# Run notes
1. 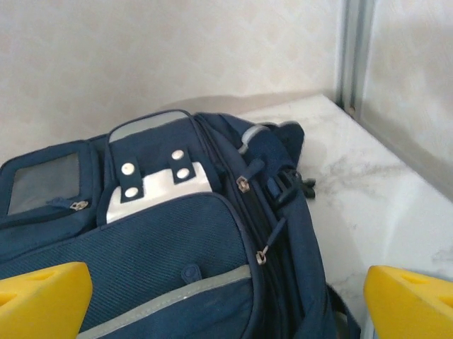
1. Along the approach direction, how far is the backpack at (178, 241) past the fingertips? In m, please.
Something like 0.114 meters.
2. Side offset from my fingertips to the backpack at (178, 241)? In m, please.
For the backpack at (178, 241): 0.042 meters to the left.
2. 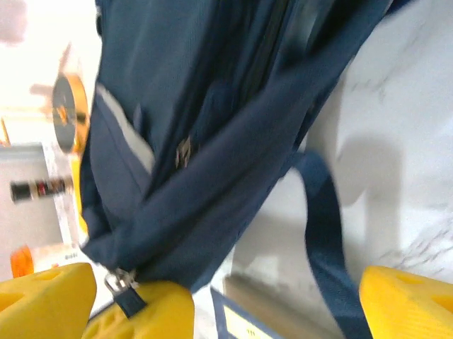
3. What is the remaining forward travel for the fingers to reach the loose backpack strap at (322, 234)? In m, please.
The loose backpack strap at (322, 234) is 0.082 meters ahead.
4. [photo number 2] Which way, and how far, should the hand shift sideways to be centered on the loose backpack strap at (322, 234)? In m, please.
It comes to 0.062 meters to the right.
